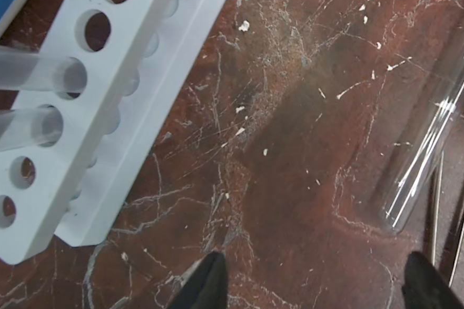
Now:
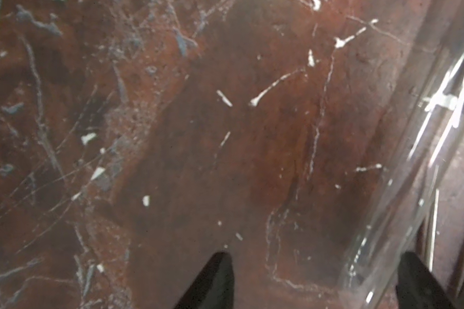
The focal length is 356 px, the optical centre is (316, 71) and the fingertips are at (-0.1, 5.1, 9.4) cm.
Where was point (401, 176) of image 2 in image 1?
[419, 149]
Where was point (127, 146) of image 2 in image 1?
[261, 116]
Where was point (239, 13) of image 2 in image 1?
[336, 47]
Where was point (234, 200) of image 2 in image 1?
[318, 156]
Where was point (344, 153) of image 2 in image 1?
[387, 133]
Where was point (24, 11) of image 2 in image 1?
[222, 35]
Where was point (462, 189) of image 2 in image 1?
[458, 163]
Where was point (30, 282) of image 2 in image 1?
[180, 201]
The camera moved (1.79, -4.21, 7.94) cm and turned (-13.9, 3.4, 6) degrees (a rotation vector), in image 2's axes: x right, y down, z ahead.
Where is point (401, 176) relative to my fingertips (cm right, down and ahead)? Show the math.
Match in image 1: (419, 149)
Lens distortion: small
Corrected for the turn = (419, 149) rotated by (13.9, -3.4, -6) degrees = (398, 51)
Shift in y = 51 − 176 = -125 px
Pixels from centre = 51 − 71 = -20 px
Depth = (focal length × move down − pixels from centre × move ahead) ÷ shift = (356 × (-4.21) − (-20) × 7.94) ÷ (-125) = (-1498.76 − (-158.8)) ÷ (-125) = -1339.96 ÷ (-125) = 10.7 cm
Right of the camera ≈ 2.6 cm
Down from the camera ≈ 3.0 cm
Offset = (right, down, depth) − fingertips = (2.6, 3.0, 10.7) − (-0.1, 5.1, 9.4) = (2.7, -2.1, 1.3) cm
Would the fingertips close on that exact spot? no
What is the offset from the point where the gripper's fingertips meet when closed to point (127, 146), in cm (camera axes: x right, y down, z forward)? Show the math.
Match in image 1: (261, 116)
Lens distortion: small
Corrected for the turn = (261, 116) rotated by (13.9, -3.4, -6) degrees = (240, 36)
Shift in x = 240 − 127 = 113 px
Pixels from centre = 240 − 316 = -76 px
Depth = (focal length × move right − pixels from centre × move ahead) ÷ shift = (356 × 1.79 − (-76) × 7.94) ÷ 113 = (637.24 − (-603.44)) ÷ 113 = 1240.68 ÷ 113 = 11.0 cm
Right of the camera = (x − centre x) × depth ÷ focal length = (127 − 316) × 11.0 ÷ 356 = -5.8 cm
Down from the camera = (y − centre y) × depth ÷ focal length = (146 − 71) × 11.0 ÷ 356 = 2.3 cm
Offset = (right, down, depth) − fingertips = (-5.8, 2.3, 11.0) − (-0.1, 5.1, 9.4) = (-5.7, -2.8, 1.6) cm
Would the fingertips close on that exact spot? no
